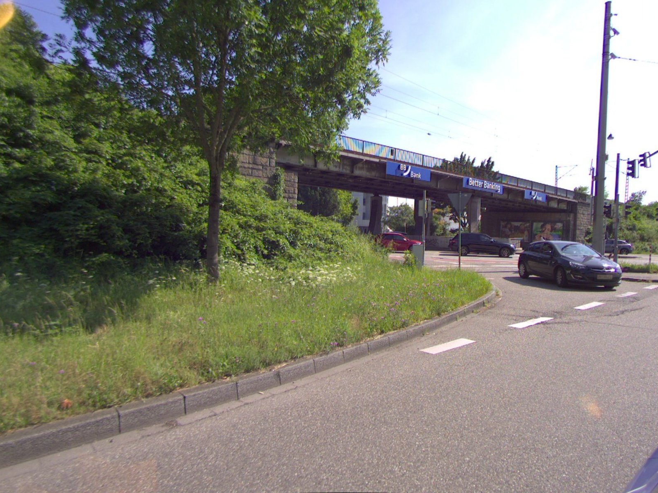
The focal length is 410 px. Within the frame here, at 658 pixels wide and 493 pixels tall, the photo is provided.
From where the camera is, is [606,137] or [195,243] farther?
[606,137]

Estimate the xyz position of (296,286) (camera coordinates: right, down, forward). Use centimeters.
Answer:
(-71, 85, 906)

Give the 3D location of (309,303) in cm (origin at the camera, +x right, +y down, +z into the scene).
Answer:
(-35, 99, 742)

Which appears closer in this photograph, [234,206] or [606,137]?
[234,206]

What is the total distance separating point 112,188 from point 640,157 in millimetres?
29640

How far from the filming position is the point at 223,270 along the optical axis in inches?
372

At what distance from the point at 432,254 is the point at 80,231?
24508 mm

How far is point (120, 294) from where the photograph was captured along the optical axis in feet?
22.3

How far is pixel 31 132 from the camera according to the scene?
11001mm

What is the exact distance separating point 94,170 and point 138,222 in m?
2.01

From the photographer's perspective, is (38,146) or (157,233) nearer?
(157,233)

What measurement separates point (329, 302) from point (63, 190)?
271 inches

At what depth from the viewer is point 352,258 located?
1279 centimetres

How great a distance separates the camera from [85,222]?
8.79 meters

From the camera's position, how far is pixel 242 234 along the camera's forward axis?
35.9ft

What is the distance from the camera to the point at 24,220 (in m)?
8.71

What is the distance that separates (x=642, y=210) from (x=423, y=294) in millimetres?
71255

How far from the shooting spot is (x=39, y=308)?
5929 mm

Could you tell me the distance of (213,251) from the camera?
8.01m

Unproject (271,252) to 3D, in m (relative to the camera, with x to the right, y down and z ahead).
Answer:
(-1.62, 0.15, 11.61)

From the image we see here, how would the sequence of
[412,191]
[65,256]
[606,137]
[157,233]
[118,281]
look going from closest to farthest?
[118,281] → [65,256] → [157,233] → [606,137] → [412,191]

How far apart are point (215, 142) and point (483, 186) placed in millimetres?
33006

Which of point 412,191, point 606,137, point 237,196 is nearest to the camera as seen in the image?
point 237,196
